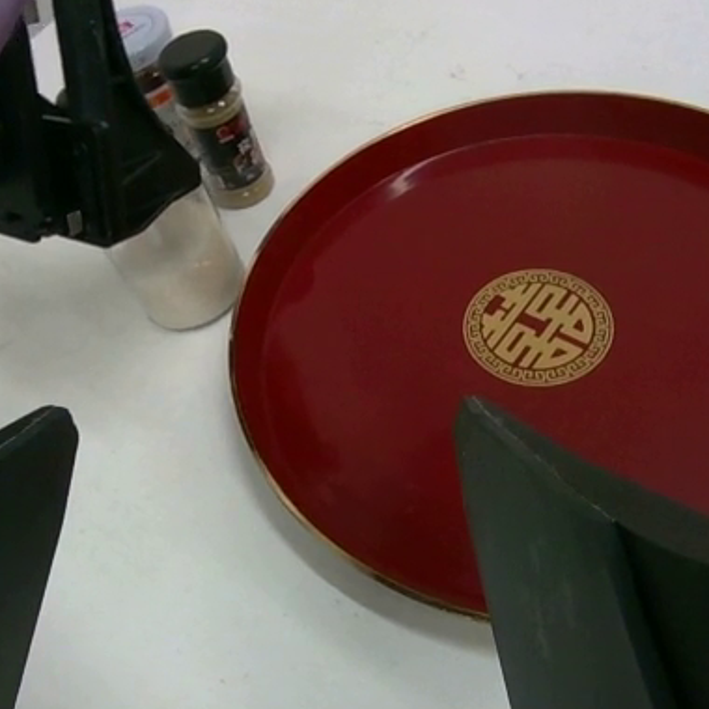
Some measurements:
Horizontal alignment with the gold emblem requires moving which way, left or right? Format: JSON
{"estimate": "right"}
How far apart sideways are the gripper tips and the red tray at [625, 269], and in what direction (centimeters)? Format: JSON Count right as positive.
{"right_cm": 17.6}
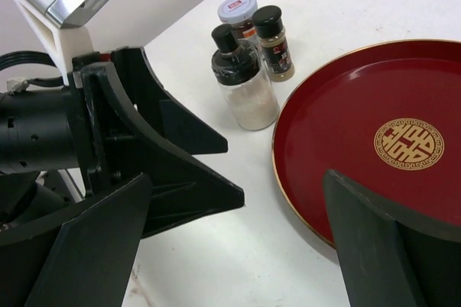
Horizontal alignment with the gold emblem requires moving which way, left or right? Format: JSON
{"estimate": "right"}
How far apart sideways are the gripper tips and the red tray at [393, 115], and in what direction (centimeters)? Format: JSON Count right as positive.
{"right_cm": 18.4}
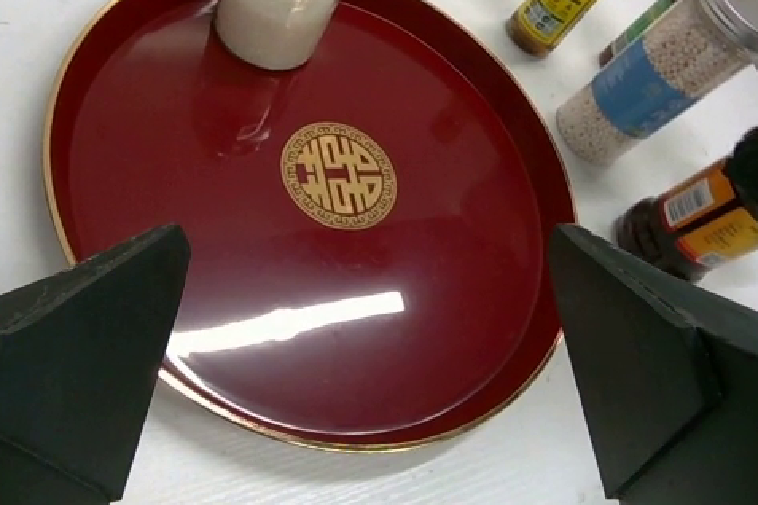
Horizontal alignment with the white-capped jar at [723, 24] requires moving which way, left or right? Format: JSON
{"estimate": "right"}
